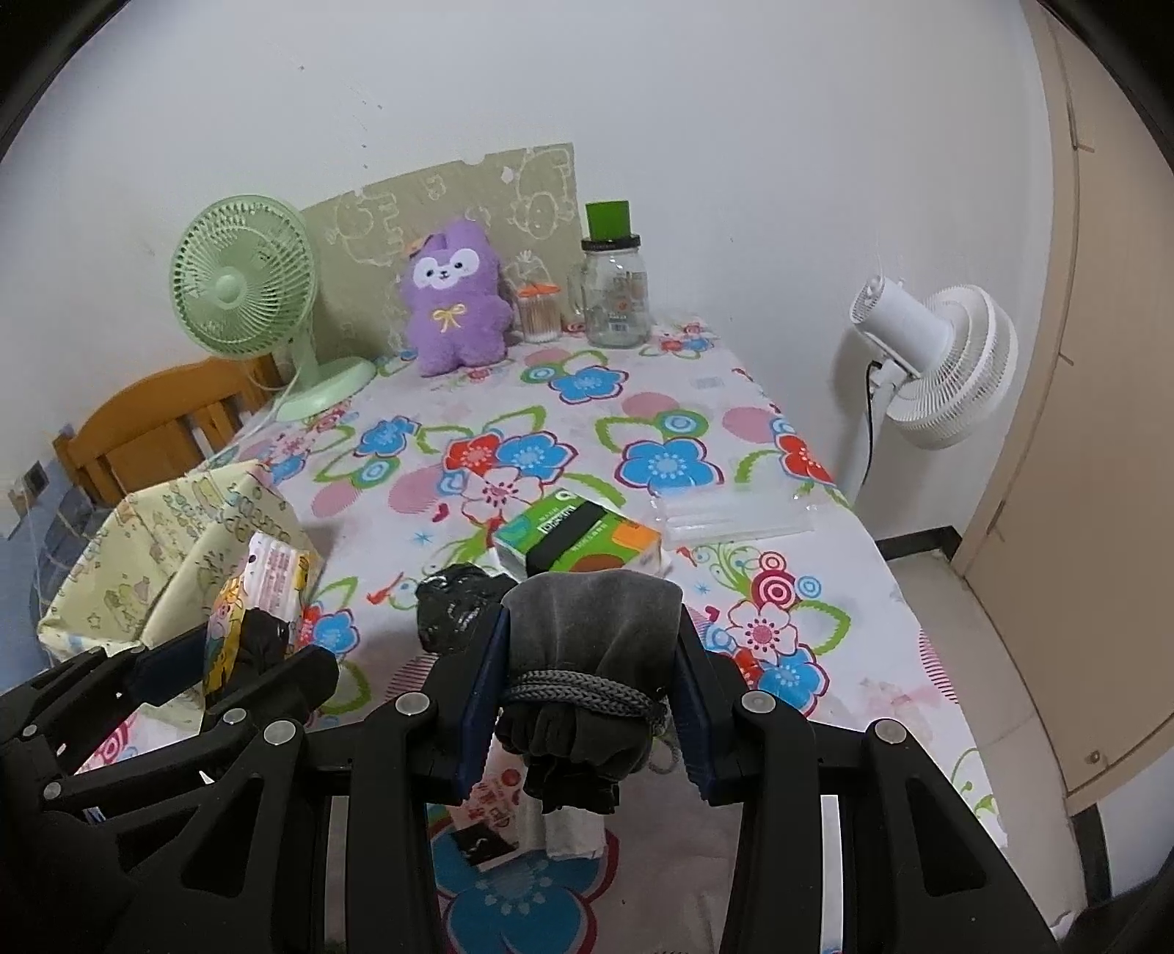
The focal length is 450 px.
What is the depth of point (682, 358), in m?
0.505
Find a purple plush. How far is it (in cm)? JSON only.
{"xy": [458, 323], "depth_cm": 51.8}
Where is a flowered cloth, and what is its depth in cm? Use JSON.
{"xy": [401, 481], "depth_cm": 36.7}
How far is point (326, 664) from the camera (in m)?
0.121
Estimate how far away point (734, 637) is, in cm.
22.1
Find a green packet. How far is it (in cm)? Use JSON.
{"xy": [564, 531], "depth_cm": 22.6}
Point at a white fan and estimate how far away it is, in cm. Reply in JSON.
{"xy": [952, 349], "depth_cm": 46.7}
